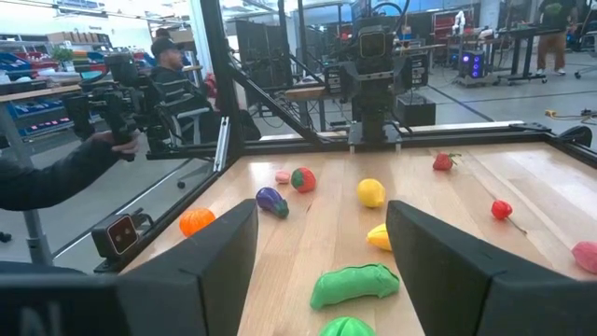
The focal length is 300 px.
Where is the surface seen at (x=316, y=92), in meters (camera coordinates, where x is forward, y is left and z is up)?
(2.102, -0.137, 0.507)

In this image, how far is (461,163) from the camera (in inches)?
23.83

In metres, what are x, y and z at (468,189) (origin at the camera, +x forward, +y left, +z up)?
(0.503, -0.287, -0.038)

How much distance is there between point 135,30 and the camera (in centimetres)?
465.8

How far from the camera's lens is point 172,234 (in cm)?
47.8

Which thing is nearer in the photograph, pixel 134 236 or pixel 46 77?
pixel 134 236

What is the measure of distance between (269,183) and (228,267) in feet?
1.815

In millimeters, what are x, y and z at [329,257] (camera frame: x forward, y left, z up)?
(381, -41, -115)

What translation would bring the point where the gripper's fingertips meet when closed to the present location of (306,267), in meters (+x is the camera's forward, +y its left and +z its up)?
(0.258, -0.001, -0.104)

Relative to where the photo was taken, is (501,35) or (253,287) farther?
(501,35)

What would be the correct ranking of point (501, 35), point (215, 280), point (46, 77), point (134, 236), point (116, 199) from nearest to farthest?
point (215, 280), point (134, 236), point (116, 199), point (46, 77), point (501, 35)

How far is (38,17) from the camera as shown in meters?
3.881

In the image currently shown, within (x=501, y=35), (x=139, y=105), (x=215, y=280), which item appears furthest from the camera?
(x=501, y=35)

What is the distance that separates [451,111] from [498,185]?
11.741 ft

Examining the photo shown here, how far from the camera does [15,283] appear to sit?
0.114ft

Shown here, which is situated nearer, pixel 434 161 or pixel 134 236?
pixel 134 236

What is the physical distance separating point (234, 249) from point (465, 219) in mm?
432

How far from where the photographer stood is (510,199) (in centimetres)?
45.6

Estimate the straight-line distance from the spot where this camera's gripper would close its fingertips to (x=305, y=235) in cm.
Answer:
33.2

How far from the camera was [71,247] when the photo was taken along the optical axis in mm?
2032

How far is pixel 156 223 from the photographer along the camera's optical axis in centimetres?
50.2

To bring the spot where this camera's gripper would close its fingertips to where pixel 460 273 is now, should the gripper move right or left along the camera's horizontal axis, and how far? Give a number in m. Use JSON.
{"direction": "right", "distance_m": 0.027}

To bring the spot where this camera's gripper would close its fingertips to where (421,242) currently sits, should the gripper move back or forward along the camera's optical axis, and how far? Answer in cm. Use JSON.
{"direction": "back", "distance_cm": 2.4}

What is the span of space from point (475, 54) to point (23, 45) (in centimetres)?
611.4

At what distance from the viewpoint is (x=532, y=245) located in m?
0.357

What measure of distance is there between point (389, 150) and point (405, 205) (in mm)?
656

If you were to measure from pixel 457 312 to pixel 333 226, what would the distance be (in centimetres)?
38.1
